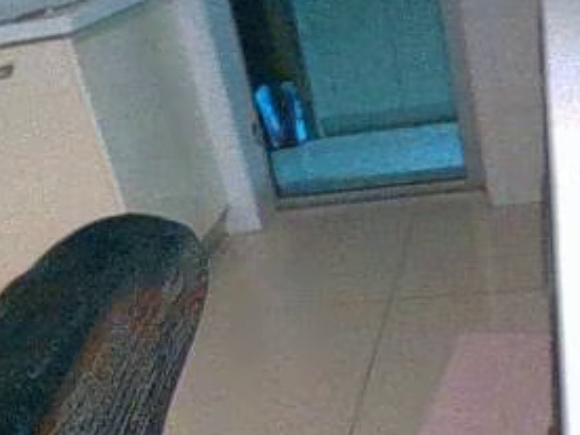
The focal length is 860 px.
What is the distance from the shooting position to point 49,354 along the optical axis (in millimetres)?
71

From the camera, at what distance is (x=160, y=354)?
0.09m

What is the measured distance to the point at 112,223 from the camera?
0.09 metres

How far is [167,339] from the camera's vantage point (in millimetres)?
91

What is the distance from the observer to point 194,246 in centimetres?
10.0

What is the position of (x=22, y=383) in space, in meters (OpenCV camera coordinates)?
(-0.020, 0.013, 0.068)

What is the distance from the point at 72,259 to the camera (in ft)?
0.28

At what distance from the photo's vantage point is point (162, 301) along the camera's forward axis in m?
0.09

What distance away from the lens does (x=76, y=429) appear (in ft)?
0.23

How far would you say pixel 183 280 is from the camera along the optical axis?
0.10m
